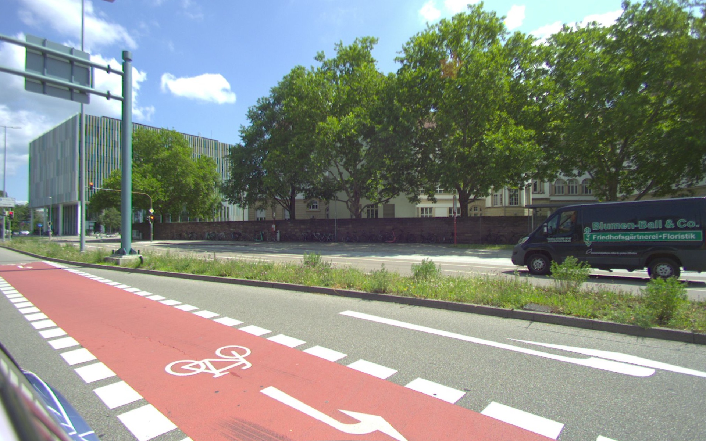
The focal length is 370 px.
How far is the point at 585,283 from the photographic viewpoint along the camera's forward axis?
6.42 meters

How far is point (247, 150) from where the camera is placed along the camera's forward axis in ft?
121

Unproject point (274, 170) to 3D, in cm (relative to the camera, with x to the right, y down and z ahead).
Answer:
(-600, -390, 3021)

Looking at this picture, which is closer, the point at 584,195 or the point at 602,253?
the point at 602,253

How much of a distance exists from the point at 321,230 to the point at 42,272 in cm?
2507

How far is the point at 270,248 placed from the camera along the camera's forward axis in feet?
106

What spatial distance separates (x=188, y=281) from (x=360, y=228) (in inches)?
994

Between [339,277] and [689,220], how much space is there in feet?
29.0

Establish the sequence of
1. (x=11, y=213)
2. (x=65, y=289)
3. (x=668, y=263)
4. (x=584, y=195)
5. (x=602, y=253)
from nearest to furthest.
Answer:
(x=65, y=289) < (x=668, y=263) < (x=602, y=253) < (x=11, y=213) < (x=584, y=195)

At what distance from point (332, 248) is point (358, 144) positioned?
25.8 ft

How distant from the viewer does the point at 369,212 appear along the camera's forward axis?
44829 millimetres

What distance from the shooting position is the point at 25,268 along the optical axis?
13.4 metres

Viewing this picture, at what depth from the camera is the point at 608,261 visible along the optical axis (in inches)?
403

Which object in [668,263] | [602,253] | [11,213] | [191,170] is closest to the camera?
[668,263]

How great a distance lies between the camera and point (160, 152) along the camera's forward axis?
51.7 metres

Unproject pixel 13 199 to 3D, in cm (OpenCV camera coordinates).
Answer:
(-3599, -203, 3946)

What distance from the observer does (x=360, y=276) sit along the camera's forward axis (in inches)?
330

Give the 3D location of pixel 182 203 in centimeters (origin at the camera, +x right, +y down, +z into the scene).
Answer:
(-2667, -244, 5929)

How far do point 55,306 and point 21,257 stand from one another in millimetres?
16728

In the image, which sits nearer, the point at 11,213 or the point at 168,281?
the point at 168,281

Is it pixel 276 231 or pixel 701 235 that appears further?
pixel 276 231

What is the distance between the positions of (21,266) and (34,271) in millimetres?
2743

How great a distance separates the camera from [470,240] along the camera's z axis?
3004 cm
